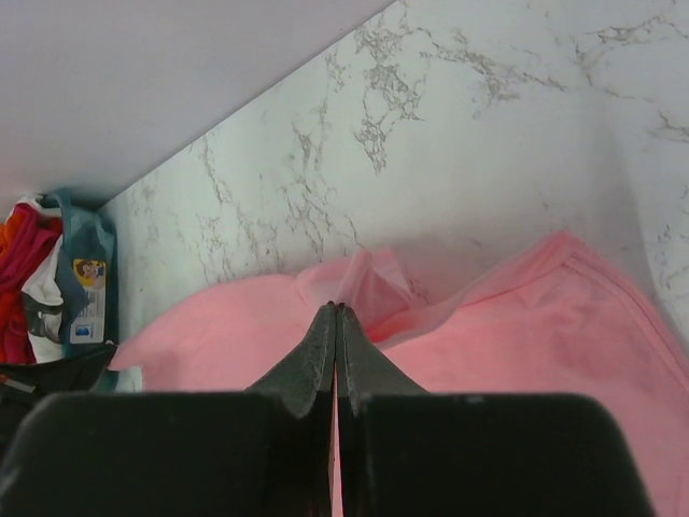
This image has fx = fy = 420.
**Question:** what depth is the spot at pixel [262, 336] at
Give it in inches. Digits only.
**Answer:** 16.5

**Question:** what depth is the spot at pixel [278, 475] at
Give it in inches. Digits only.
**Answer:** 1.6

**Question:** what depth is the spot at pixel [71, 389] at
Give it in inches. Digits only.
**Answer:** 19.5

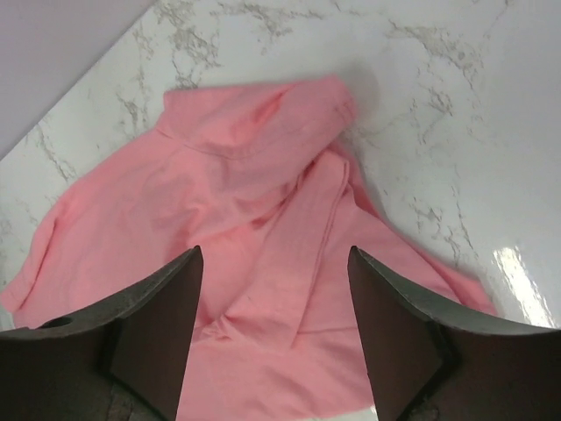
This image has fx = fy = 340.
**Question:** what depth is the spot at pixel [539, 53] at
Give it in inches. Digits only.
**Answer:** 8.2

**Question:** what depth is the spot at pixel [321, 58] at
Give it in inches. Digits only.
**Answer:** 10.8

**Question:** what depth is the spot at pixel [84, 174] at
Give it in inches. Digits only.
**Answer:** 16.6

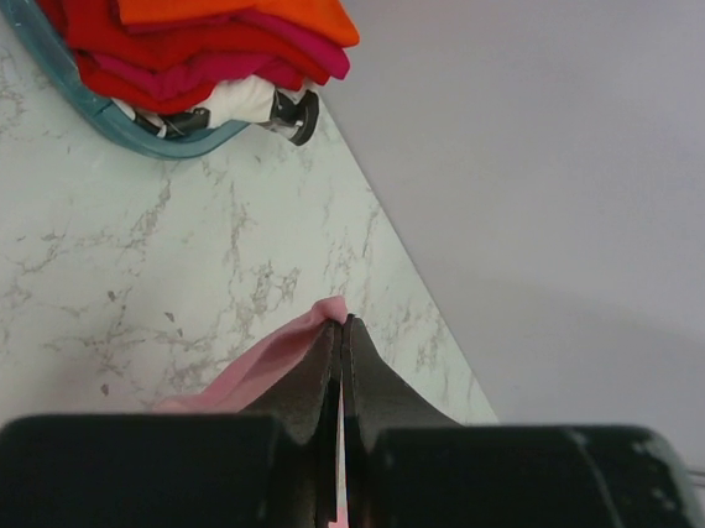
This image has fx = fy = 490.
**Question:** what depth is the spot at pixel [422, 173] at
Give it in inches. Digits only.
**Answer:** 28.5

**Question:** what depth is the spot at pixel [397, 416] at
Give it in inches. Digits only.
**Answer:** 3.0

**Question:** what depth is the spot at pixel [354, 307] at
Give it in inches. Digits only.
**Answer:** 28.1

